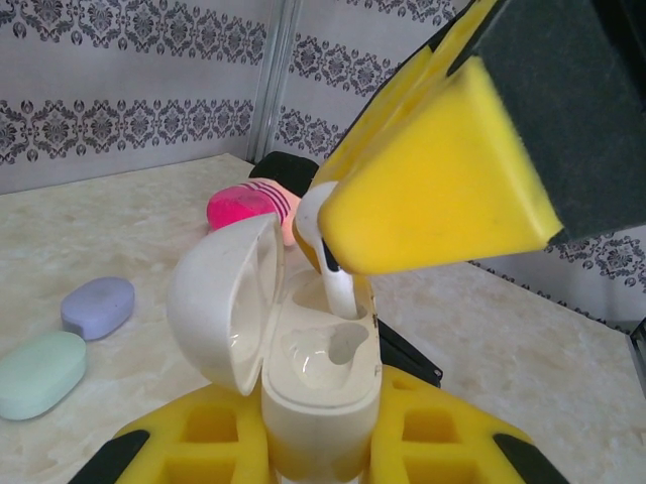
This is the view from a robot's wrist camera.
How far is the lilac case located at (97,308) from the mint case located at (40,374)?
about 0.067 metres
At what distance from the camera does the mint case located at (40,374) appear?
about 0.243 metres
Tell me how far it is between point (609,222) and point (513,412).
about 0.345 metres
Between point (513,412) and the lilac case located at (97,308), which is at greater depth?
point (513,412)
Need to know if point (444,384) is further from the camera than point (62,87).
no
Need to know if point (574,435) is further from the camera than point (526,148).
yes
